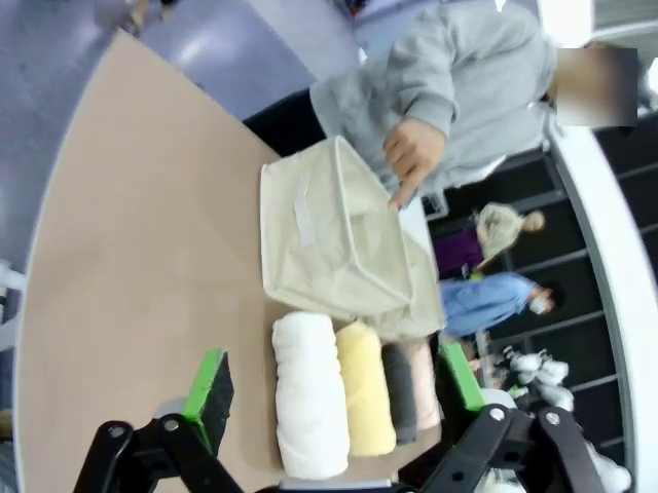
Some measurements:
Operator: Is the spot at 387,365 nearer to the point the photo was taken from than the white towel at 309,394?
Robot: no
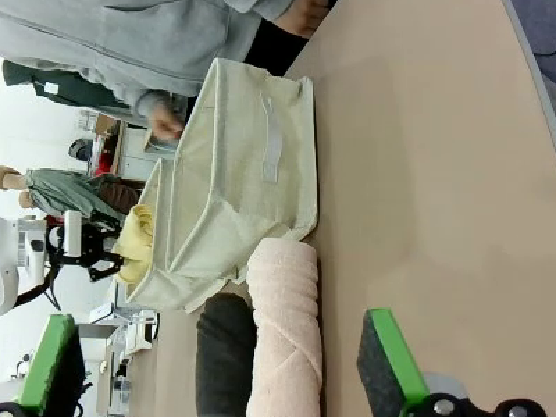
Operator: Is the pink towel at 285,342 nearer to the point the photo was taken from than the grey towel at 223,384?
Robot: yes
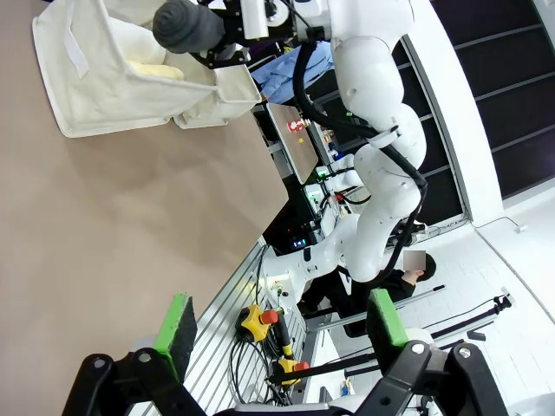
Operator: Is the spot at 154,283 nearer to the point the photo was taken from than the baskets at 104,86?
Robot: no
